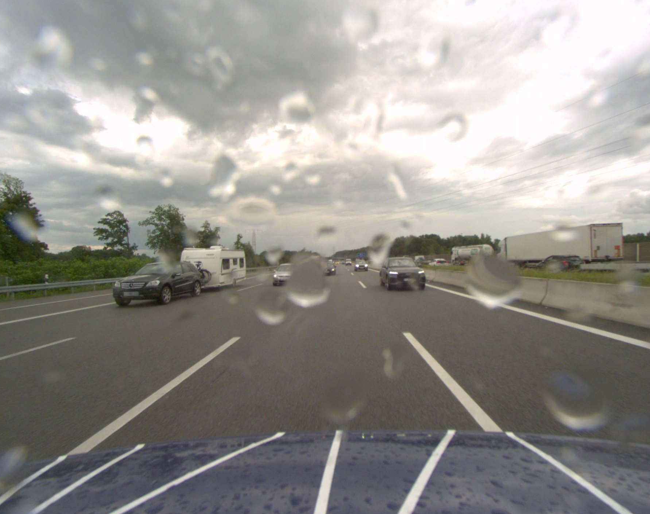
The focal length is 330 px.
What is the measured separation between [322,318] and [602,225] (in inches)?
1027

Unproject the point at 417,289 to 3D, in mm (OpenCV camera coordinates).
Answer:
(4978, 1736, 17507)

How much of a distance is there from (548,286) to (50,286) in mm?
26379

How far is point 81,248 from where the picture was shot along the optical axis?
4899 cm

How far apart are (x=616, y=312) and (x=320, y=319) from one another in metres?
7.12

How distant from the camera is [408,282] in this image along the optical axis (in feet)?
62.0

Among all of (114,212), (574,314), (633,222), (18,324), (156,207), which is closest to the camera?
(574,314)

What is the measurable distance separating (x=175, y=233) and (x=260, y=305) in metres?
51.0

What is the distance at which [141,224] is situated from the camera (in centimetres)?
6436

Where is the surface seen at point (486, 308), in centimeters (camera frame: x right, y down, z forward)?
(519, 166, 1033)

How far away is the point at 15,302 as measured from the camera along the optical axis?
758 inches

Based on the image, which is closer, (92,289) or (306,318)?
(306,318)

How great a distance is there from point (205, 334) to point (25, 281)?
2204 cm

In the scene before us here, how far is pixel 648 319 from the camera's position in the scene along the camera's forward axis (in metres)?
6.36

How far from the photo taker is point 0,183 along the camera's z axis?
38790 mm

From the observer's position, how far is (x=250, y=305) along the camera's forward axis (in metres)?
13.1

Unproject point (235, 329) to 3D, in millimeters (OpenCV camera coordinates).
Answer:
(-2237, 1853, 8470)

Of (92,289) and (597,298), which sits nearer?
(597,298)

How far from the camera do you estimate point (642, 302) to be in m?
6.54

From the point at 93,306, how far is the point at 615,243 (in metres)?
33.7

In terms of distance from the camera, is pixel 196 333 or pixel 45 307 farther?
pixel 45 307

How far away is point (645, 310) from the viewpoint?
21.2 ft

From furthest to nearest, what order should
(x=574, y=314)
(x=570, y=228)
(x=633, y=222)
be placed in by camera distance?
(x=570, y=228) → (x=633, y=222) → (x=574, y=314)
